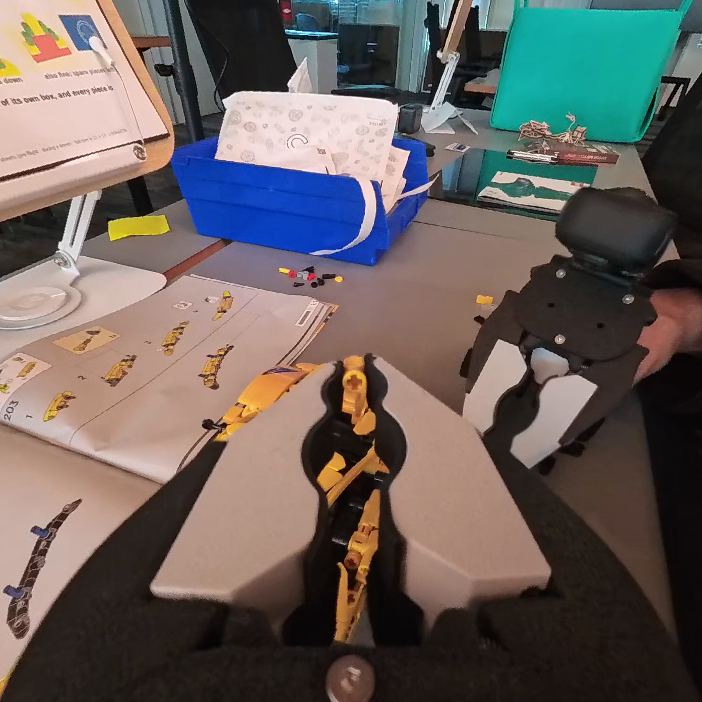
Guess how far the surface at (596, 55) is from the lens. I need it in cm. 108.8cm
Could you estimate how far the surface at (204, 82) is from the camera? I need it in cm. 491.9cm
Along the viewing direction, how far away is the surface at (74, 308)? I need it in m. 0.432m
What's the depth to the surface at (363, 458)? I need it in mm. 212mm
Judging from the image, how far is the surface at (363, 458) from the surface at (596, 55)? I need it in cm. 131.4cm
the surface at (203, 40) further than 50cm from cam yes
